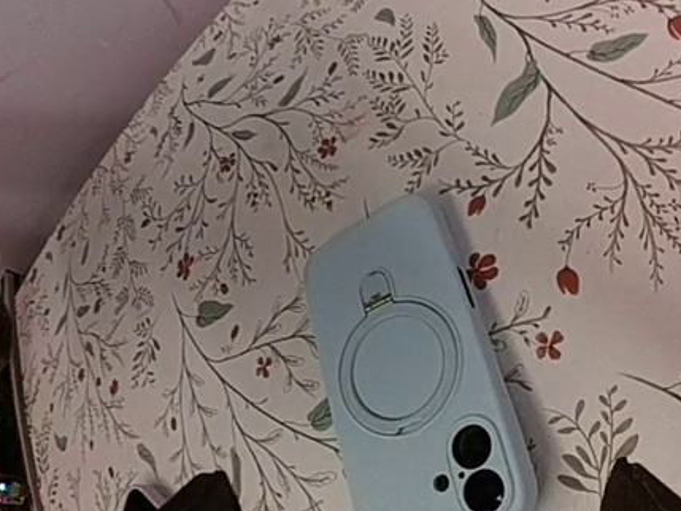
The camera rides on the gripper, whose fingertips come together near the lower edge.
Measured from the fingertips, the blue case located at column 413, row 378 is twelve centimetres away.
